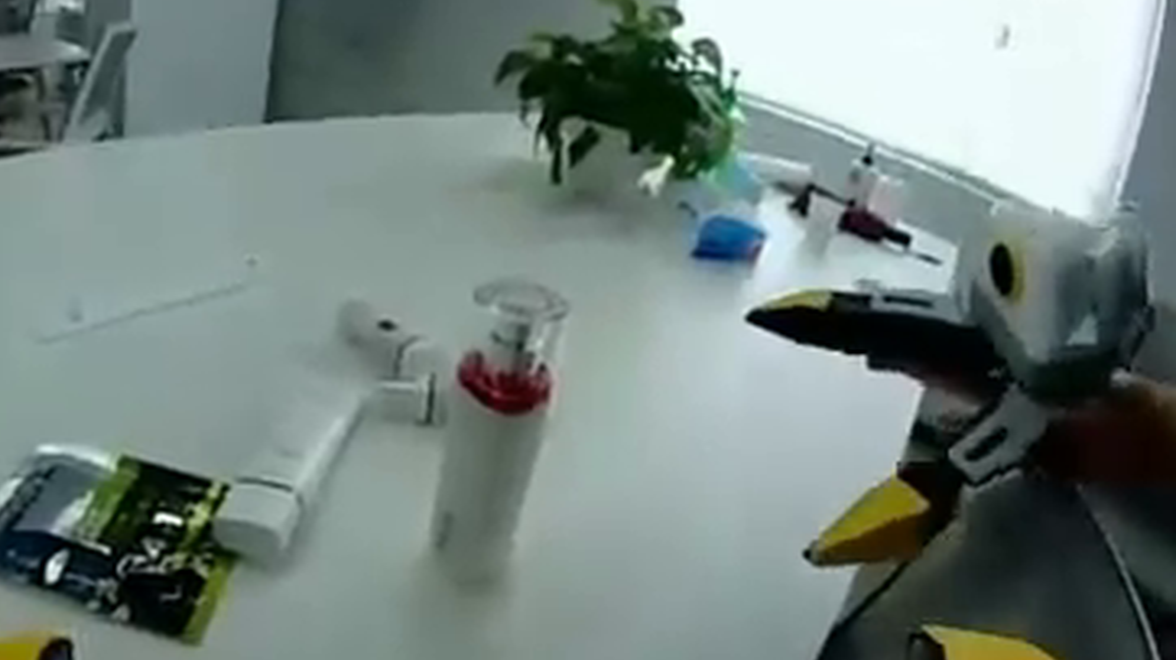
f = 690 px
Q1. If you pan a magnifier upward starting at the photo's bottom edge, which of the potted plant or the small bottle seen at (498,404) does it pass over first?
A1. the small bottle

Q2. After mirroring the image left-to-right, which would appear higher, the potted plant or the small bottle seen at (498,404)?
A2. the potted plant

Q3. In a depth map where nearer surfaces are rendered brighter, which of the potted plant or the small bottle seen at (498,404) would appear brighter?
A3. the small bottle

